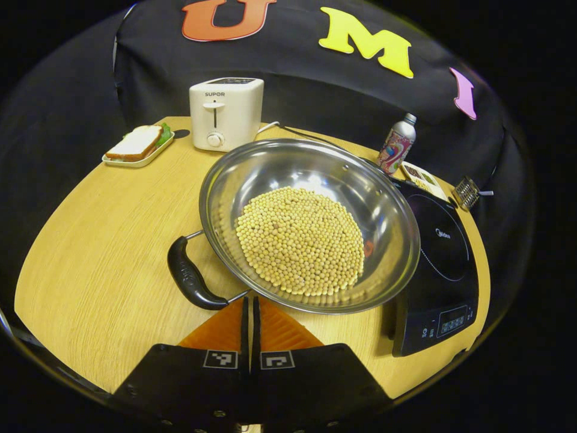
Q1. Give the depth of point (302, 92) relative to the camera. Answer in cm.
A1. 47.9 centimeters

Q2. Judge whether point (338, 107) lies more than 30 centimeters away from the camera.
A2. yes

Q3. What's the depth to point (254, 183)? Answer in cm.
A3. 25.6 centimeters

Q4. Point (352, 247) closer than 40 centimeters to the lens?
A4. yes

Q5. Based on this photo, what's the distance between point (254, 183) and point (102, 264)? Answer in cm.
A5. 24.3 centimeters

